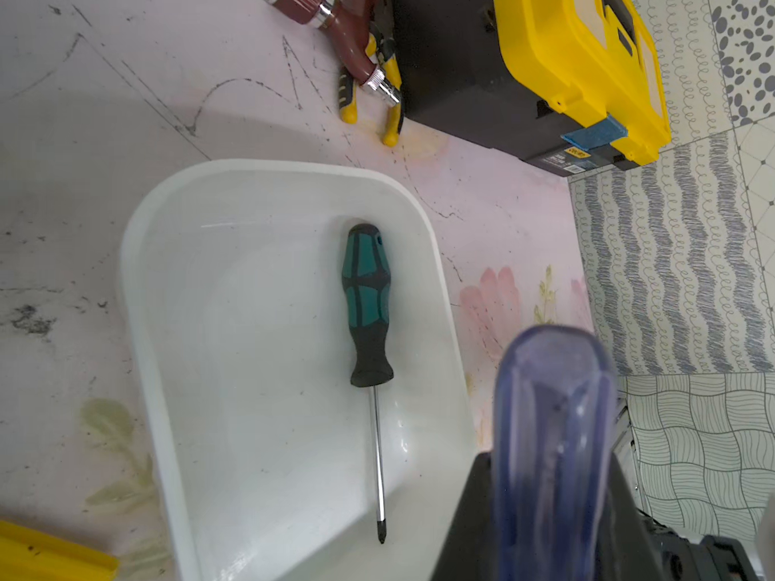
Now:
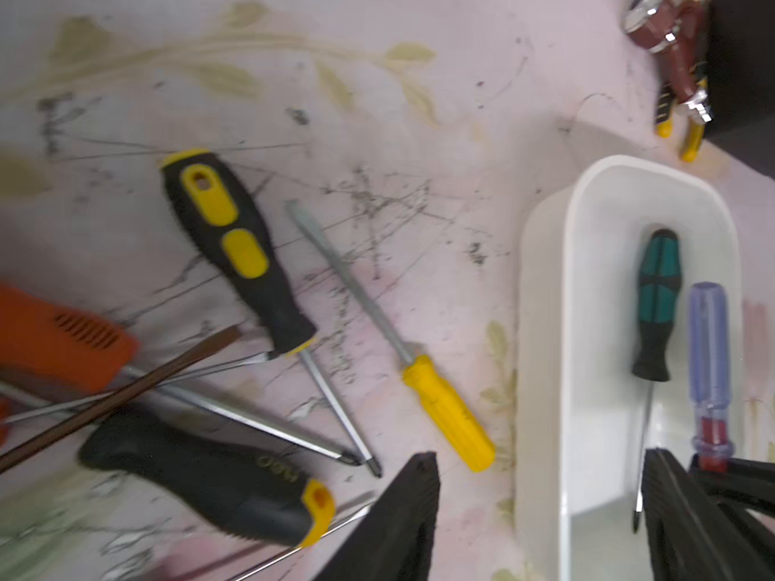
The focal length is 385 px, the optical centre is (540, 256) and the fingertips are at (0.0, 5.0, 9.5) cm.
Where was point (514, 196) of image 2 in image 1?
[96, 227]
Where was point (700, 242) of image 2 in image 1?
[400, 230]
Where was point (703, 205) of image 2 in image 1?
[387, 194]
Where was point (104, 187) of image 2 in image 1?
out of view
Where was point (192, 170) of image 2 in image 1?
out of view
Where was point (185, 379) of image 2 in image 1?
out of view
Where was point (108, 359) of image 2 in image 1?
out of view
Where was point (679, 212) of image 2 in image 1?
[369, 204]
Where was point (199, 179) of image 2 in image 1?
out of view
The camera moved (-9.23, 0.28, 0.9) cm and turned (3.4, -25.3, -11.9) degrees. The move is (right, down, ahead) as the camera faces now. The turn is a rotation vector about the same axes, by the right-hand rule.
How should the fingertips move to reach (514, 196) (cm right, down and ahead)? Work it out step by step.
Same point in image 1: (96, 227)
Lens distortion: small
With the camera's turn undone = (96, 227) rotated by (-3.4, 25.3, 11.9) degrees = (379, 205)
Disparity in x = 379 − 514 = -135 px
Pixels from centre = 379 − 540 = -161 px
Depth = (focal length × move right − pixels from centre × move ahead) / disparity = (385 × (-9.23) − (-161) × 0.9) / (-135) = (-3553.55 − (-144.9)) / (-135) = -3408.65 / (-135) = 25.2 cm
Right of the camera ≈ -1.7 cm
Down from the camera ≈ -3.6 cm
Offset = (right, down, depth) − fingertips = (-1.7, -3.6, 25.2) − (0.0, 5.0, 9.5) = (-1.7, -8.6, 15.7) cm
Would the fingertips close on that exact spot? no
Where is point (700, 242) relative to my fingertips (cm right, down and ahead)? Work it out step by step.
Same point in image 1: (400, 230)
Lens distortion: small
With the camera's turn undone = (400, 230) rotated by (-3.4, 25.3, 11.9) degrees = (580, 244)
Disparity in x = 580 − 700 = -120 px
Pixels from centre = 580 − 540 = 40 px
Depth = (focal length × move right − pixels from centre × move ahead) / disparity = (385 × (-9.23) − 40 × 0.9) / (-120) = (-3553.55 − 36) / (-120) = -3589.55 / (-120) = 29.9 cm
Right of the camera = (x − centre x) × depth / focal length = (700 − 540) × 29.9 / 385 = 12.4 cm
Down from the camera = (y − centre y) × depth / focal length = (242 − 256) × 29.9 / 385 = -1.1 cm
Offset = (right, down, depth) − fingertips = (12.4, -1.1, 29.9) − (0.0, 5.0, 9.5) = (12.4, -6.1, 20.4) cm
Would the fingertips close on that exact spot? no
